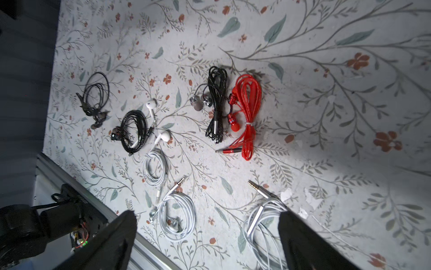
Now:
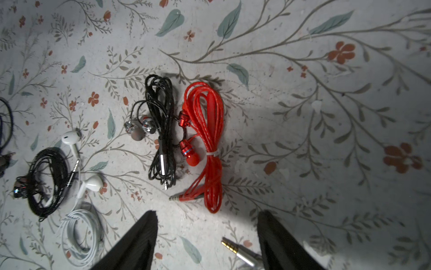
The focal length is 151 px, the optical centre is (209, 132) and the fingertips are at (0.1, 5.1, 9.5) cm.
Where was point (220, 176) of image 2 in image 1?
[253, 140]
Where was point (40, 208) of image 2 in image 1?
[128, 148]
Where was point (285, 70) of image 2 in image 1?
[312, 71]
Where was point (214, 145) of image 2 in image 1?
[251, 118]
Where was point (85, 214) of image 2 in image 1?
[158, 155]
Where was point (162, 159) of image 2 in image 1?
[215, 124]
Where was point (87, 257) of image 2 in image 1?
[157, 181]
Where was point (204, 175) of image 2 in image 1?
[243, 137]
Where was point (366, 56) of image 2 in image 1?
[377, 65]
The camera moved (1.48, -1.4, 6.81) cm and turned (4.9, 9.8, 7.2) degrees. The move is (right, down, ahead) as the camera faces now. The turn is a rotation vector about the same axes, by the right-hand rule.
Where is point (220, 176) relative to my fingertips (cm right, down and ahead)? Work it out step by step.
Same point in image 1: (253, 140)
Lens distortion: small
Corrected for the turn = (253, 140) rotated by (-4.9, -9.8, -7.2) degrees = (228, 149)
Disparity in y = 149 - 176 = -27 px
Pixels from centre = 149 - 132 = 17 px
Depth = (focal length * move down - pixels from centre * move ahead) / disparity = (151 * (-1.4) - 17 * 6.81) / (-27) = (-211.4 - 115.77) / (-27) = -327.17 / (-27) = 12.1 cm
Right of the camera ~ 0.9 cm
Down from the camera ~ 3.3 cm
Offset = (right, down, depth) - fingertips = (0.9, 3.3, 12.1) - (0.1, 5.1, 9.5) = (0.8, -1.8, 2.6) cm
Between the fingers? no
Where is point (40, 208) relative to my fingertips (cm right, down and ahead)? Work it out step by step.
Same point in image 1: (128, 148)
Lens distortion: small
Corrected for the turn = (128, 148) rotated by (-4.9, -9.8, -7.2) degrees = (93, 177)
Disparity in x = 93 - 40 = 53 px
Pixels from centre = 93 - 209 = -116 px
Depth = (focal length * move right - pixels from centre * move ahead) / disparity = (151 * 1.48 - (-116) * 6.81) / 53 = (223.48 - (-789.96)) / 53 = 1013.44 / 53 = 19.1 cm
Right of the camera ~ -21.4 cm
Down from the camera ~ 8.9 cm
Offset = (right, down, depth) - fingertips = (-21.4, 8.9, 19.1) - (0.1, 5.1, 9.5) = (-21.5, 3.8, 9.6) cm
Between the fingers? no
